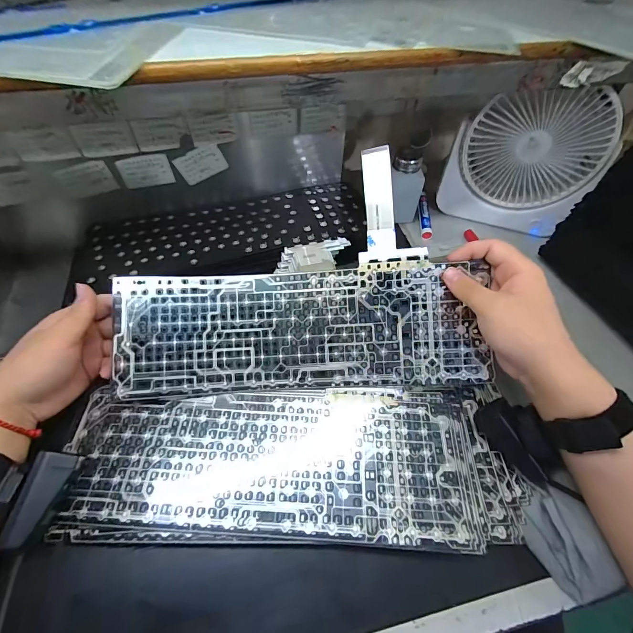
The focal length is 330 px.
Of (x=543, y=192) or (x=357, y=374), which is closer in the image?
(x=357, y=374)

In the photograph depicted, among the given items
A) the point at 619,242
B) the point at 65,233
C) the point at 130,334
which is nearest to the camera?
the point at 130,334

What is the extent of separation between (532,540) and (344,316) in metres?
0.250

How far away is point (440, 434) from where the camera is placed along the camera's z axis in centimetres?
31.1

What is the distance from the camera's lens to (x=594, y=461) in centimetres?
25.5

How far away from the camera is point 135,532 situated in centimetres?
26.7

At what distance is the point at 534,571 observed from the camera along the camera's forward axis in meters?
0.269

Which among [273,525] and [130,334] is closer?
[273,525]

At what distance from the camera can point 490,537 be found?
0.267m

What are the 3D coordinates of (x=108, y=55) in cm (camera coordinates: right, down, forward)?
(-14.4, -18.1, 22.7)

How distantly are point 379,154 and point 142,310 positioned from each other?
0.284 metres

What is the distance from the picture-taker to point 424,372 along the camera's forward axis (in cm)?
32.3

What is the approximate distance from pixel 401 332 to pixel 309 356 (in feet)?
0.312

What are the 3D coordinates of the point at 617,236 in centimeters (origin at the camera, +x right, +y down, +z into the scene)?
(32.4, -8.6, 35.3)

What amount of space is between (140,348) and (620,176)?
0.533 m

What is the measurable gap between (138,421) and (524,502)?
36.2 cm

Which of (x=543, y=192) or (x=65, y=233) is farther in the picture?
(x=65, y=233)

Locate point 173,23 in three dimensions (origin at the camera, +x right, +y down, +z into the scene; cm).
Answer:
(-11.8, -24.1, 27.0)

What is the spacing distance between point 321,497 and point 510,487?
16.9cm

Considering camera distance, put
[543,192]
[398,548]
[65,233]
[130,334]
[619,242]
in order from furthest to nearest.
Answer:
[65,233], [543,192], [619,242], [130,334], [398,548]

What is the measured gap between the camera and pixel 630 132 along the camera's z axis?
701 mm

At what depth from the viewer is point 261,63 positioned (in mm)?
235

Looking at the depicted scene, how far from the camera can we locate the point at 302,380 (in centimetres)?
33.5
